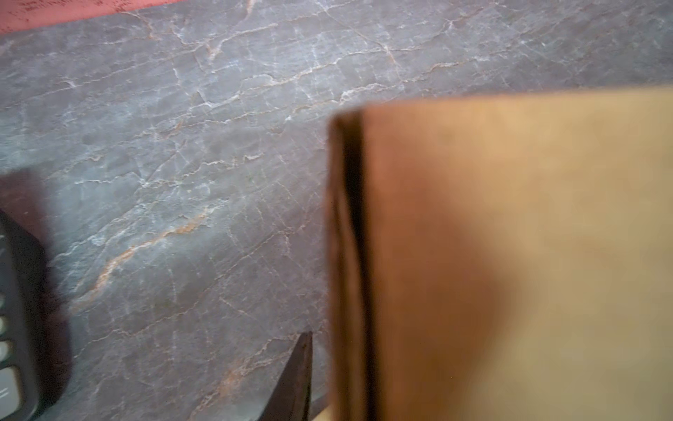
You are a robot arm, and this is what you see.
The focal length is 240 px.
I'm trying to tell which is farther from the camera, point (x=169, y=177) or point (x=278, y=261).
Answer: Point (x=169, y=177)
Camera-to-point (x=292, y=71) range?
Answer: Around 21.9 centimetres
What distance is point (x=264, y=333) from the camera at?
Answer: Around 14.7 centimetres
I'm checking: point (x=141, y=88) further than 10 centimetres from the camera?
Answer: Yes
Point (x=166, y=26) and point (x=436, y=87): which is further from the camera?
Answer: Point (x=166, y=26)
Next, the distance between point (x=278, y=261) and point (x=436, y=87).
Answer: Around 18.6 centimetres
